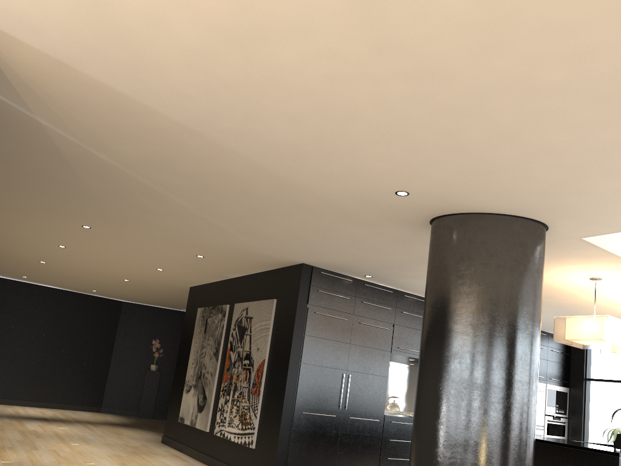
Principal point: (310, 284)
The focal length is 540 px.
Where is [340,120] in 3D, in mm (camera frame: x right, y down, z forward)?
(168, -917, 2997)

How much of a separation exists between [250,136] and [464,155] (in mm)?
1313

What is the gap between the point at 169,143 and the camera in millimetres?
3612

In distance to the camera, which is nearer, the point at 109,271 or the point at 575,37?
the point at 575,37

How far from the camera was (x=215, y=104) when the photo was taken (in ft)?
9.85

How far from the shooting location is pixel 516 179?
345 centimetres

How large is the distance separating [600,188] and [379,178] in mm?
1403

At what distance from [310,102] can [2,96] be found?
193 centimetres

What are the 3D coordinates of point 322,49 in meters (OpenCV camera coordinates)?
(0.05, -1.05, 2.39)

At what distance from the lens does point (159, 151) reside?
3.77 m

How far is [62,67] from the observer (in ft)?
9.31

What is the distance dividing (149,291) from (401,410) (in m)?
5.76

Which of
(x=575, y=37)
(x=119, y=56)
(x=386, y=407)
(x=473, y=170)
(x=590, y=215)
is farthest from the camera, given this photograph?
(x=386, y=407)

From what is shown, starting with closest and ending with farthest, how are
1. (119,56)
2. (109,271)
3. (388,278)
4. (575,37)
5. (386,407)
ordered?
(575,37) < (119,56) < (388,278) < (386,407) < (109,271)

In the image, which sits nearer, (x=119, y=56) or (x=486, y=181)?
(x=119, y=56)

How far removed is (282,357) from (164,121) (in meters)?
3.77

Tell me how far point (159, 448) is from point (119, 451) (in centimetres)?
86

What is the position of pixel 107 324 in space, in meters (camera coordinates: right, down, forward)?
(-4.97, 0.98, 13.10)

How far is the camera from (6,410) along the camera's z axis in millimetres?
10779

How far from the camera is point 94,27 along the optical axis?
2.45m

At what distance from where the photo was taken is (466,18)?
2.08 metres

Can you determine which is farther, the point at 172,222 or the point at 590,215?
the point at 172,222

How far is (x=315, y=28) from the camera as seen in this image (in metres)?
2.26
